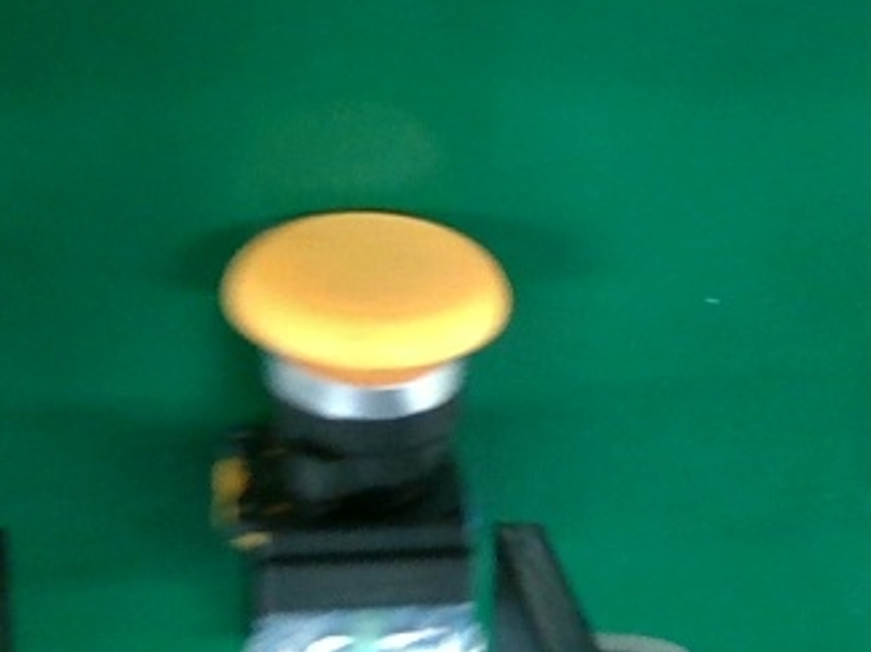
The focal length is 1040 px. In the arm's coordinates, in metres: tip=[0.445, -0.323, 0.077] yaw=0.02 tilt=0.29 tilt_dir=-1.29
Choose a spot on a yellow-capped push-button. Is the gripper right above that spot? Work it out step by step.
Yellow-capped push-button: pixel (359, 442)
Where the gripper would land: (253, 566)
Offset right in the picture ≈ 0.017 m
Offset up in the picture ≈ 0.023 m
Picture right, in the arm's axes = (cos(yaw), sin(yaw)) = (cos(0.02), sin(0.02)) = (1.000, 0.020)
Picture up, in the arm's axes = (-sin(yaw), cos(yaw)) = (-0.020, 1.000)
Move = offset right · picture right + offset up · picture up = 0.017 · (1.000, 0.020) + 0.023 · (-0.020, 1.000) = (0.017, 0.023) m
Target = tip + move = (0.445, -0.323) + (0.017, 0.023) = (0.462, -0.300) m
Distance to move = √(0.017² + 0.023²) = 0.029 m
Lined up (within 0.02 m)? 0.029 ≥ 0.02, so no
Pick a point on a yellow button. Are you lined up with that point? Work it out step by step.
Yellow button: pixel (364, 321)
Where the gripper would land: (253, 566)
Offset right in the picture ≈ 0.018 m
Offset up in the picture ≈ 0.044 m
Picture right, in the arm's axes = (cos(yaw), sin(yaw)) = (cos(0.02), sin(0.02)) = (1.000, 0.020)
Picture up, in the arm's axes = (-sin(yaw), cos(yaw)) = (-0.020, 1.000)
Move = offset right · picture right + offset up · picture up = 0.018 · (1.000, 0.020) + 0.044 · (-0.020, 1.000) = (0.017, 0.044) m
Target = tip + move = (0.445, -0.323) + (0.017, 0.044) = (0.462, -0.279) m
Distance to move = √(0.017² + 0.044²) = 0.047 m
Lined up (within 0.02 m)? 0.047 ≥ 0.02, so no
